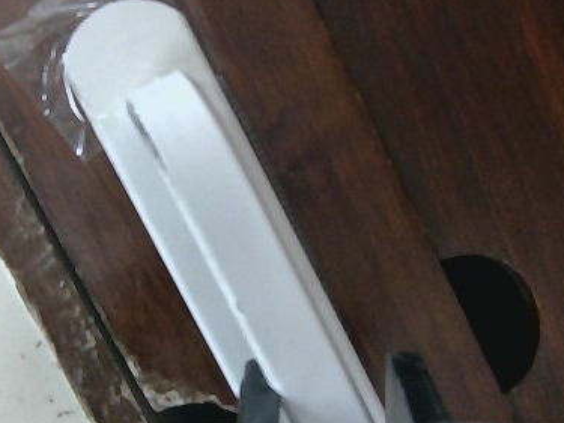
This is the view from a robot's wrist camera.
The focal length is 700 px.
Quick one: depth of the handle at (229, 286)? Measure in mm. 131 mm
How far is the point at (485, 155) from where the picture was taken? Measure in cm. 17.8 cm
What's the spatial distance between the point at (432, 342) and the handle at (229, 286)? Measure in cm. 6.7 cm
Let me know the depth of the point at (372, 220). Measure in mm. 172 mm
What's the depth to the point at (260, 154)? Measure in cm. 16.6 cm
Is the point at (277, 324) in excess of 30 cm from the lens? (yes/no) No
